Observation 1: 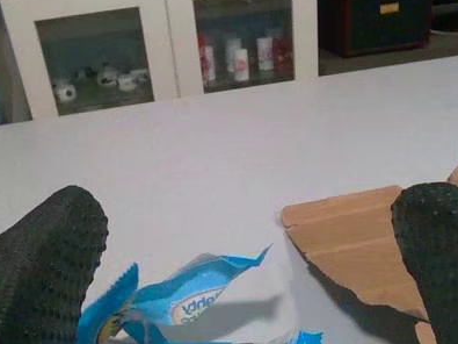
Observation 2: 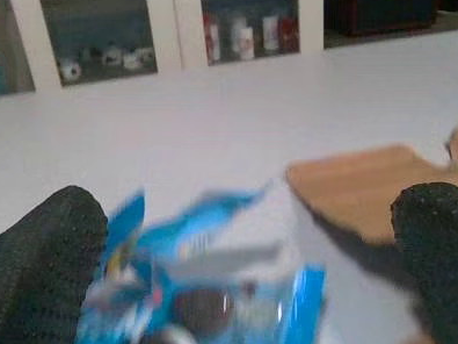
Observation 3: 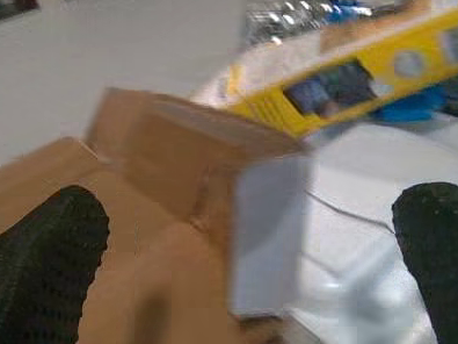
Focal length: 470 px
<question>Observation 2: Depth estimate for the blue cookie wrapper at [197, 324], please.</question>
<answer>193 mm</answer>
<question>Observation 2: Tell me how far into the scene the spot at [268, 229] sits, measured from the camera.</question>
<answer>278 mm</answer>
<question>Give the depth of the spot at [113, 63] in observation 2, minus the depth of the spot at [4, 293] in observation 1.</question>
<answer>1094 mm</answer>
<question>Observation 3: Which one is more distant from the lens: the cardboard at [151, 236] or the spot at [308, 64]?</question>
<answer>The spot at [308, 64]</answer>
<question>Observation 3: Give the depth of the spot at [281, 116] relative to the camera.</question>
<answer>239 mm</answer>
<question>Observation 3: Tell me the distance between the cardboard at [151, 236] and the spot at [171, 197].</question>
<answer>32 mm</answer>
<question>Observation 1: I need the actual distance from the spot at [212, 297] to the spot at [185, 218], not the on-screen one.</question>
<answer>137 mm</answer>
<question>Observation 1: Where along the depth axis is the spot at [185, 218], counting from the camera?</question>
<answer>349 mm</answer>
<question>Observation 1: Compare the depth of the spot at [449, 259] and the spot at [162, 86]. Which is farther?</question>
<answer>The spot at [162, 86]</answer>
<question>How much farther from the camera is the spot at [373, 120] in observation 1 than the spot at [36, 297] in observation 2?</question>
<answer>436 mm</answer>
